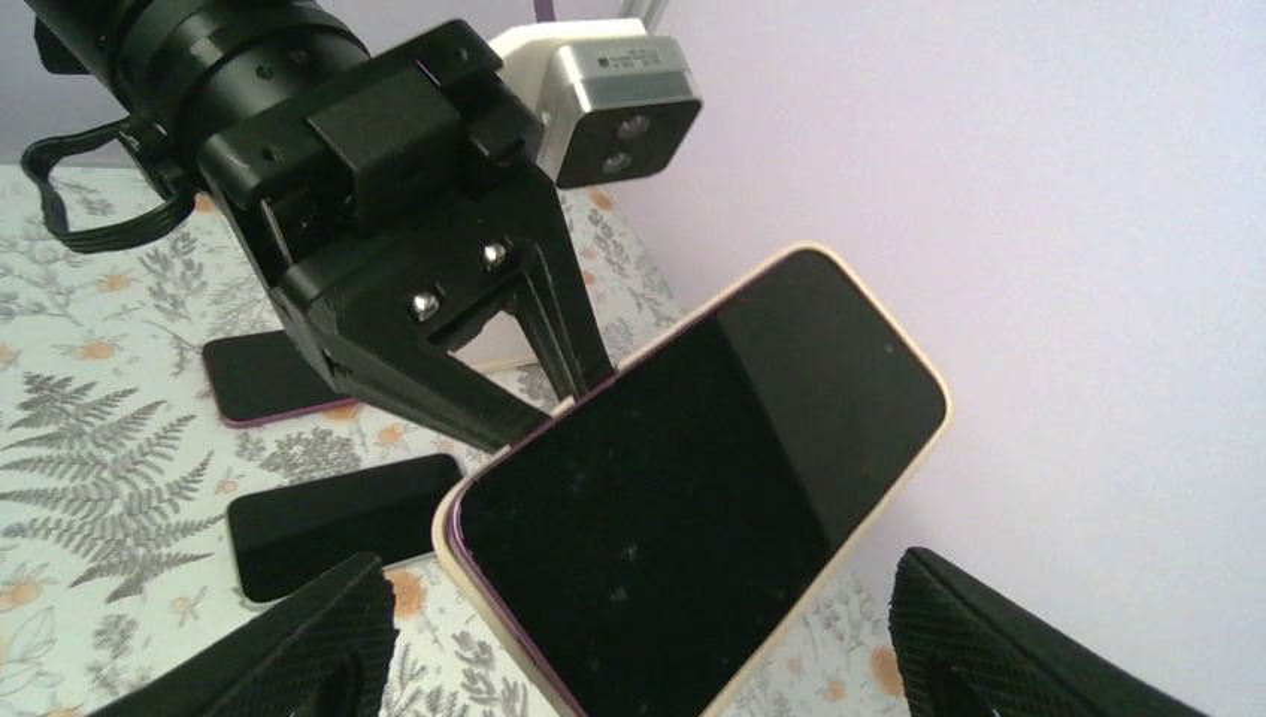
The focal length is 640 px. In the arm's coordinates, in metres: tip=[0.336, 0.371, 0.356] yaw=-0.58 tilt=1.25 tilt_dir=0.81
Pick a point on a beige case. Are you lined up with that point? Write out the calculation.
Beige case: pixel (476, 590)
Spot straight below the gripper: (534, 683)
Error right in the image ≈ -0.015 m
Error up in the image ≈ 0.015 m
Image right, in the arm's axes = (cos(yaw), sin(yaw)) = (cos(-0.58), sin(-0.58)) = (0.836, -0.548)
Image up, in the arm's axes = (-sin(yaw), cos(yaw)) = (0.548, 0.836)
Move = error right · image right + error up · image up = -0.015 · (0.836, -0.548) + 0.015 · (0.548, 0.836) = (-0.004, 0.021) m
Goal = tip + move = (0.336, 0.371) + (-0.004, 0.021) = (0.332, 0.392) m
Length of the move = √((-0.004)² + 0.021²) = 0.021 m
Lined up (within 0.02 m)? 0.021 ≥ 0.02, so no
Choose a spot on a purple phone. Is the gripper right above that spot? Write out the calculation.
Purple phone: pixel (270, 389)
Spot straight below the gripper: (534, 683)
Error right in the image ≈ -0.121 m
Error up in the image ≈ 0.245 m
Image right, in the arm's axes = (cos(yaw), sin(yaw)) = (cos(-0.58), sin(-0.58)) = (0.836, -0.548)
Image up, in the arm's axes = (-sin(yaw), cos(yaw)) = (0.548, 0.836)
Move = error right · image right + error up · image up = -0.121 · (0.836, -0.548) + 0.245 · (0.548, 0.836) = (0.033, 0.271) m
Goal = tip + move = (0.336, 0.371) + (0.033, 0.271) = (0.369, 0.642) m
Length of the move = √(0.033² + 0.271²) = 0.273 m
Lined up (within 0.02 m)? 0.273 ≥ 0.02, so no
